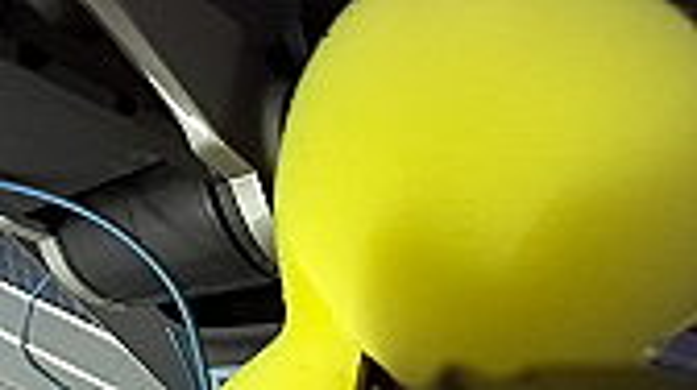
depth of the spot at pixel (255,172) (mm) = 163
depth of the spot at pixel (147,201) (mm) = 189
depth of the spot at pixel (242,101) (mm) = 167
depth of the spot at pixel (89,134) (mm) = 143
depth of the spot at pixel (184,47) (mm) = 150
depth of the spot at pixel (172,197) (mm) = 183
range to the spot at pixel (163,85) (mm) = 143
3D distance between the spot at pixel (163,85) and the spot at pixel (184,47) (mm) = 20
